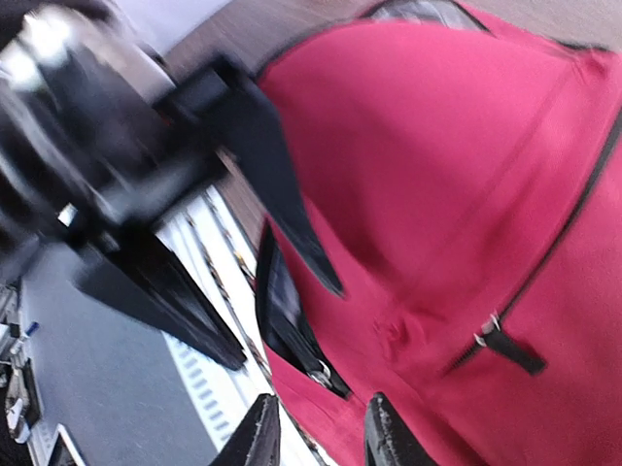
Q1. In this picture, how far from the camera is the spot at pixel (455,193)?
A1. About 17.3 cm from the camera.

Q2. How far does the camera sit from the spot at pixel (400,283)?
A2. Looks like 17.7 cm.

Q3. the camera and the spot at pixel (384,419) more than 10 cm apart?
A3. nope

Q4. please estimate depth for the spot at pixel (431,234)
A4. Its depth is about 17.4 cm.

